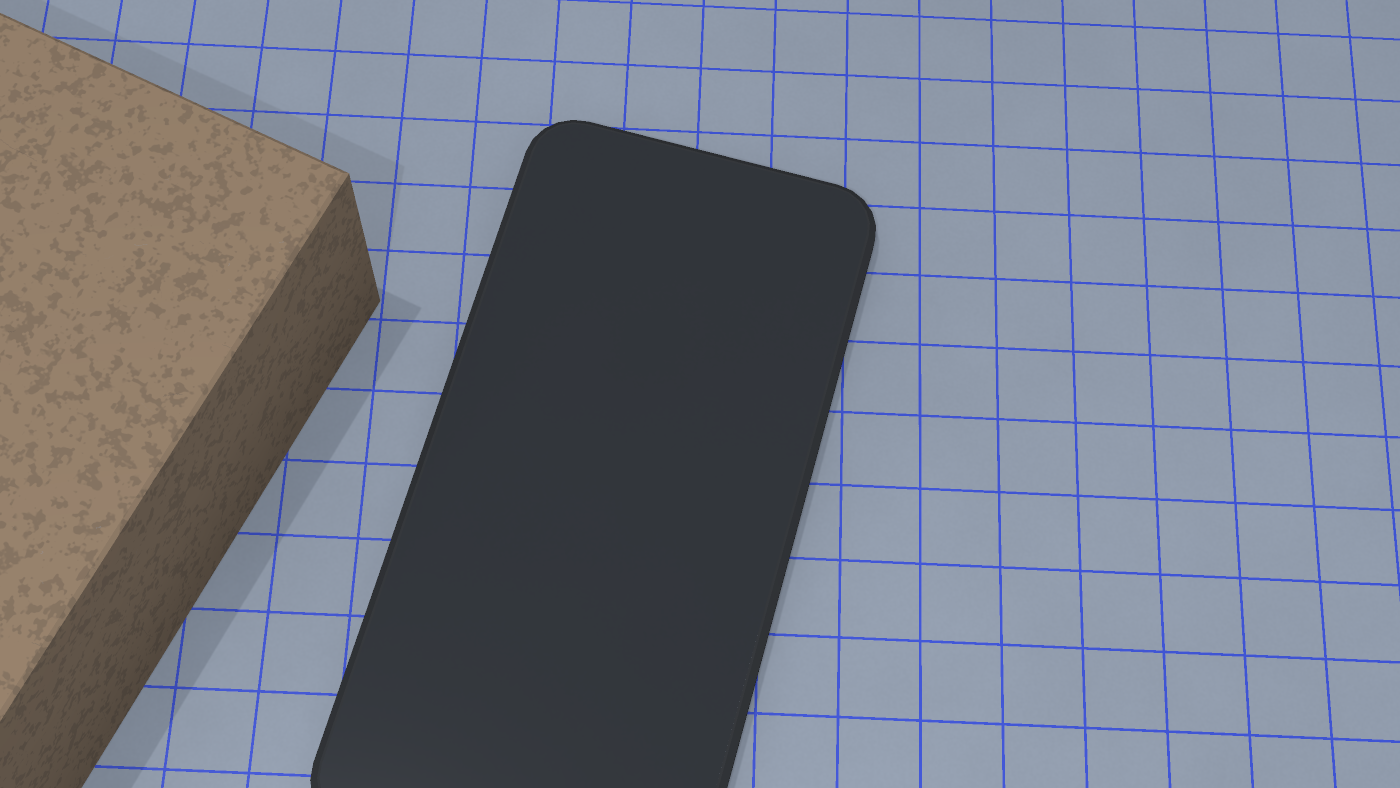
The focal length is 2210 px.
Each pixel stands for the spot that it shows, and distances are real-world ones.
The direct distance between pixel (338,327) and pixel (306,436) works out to 0.025m.
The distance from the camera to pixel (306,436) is 0.456m.
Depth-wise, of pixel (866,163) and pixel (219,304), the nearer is pixel (219,304).
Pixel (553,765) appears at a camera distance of 0.423m.
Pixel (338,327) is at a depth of 0.450m.
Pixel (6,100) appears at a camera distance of 0.420m.
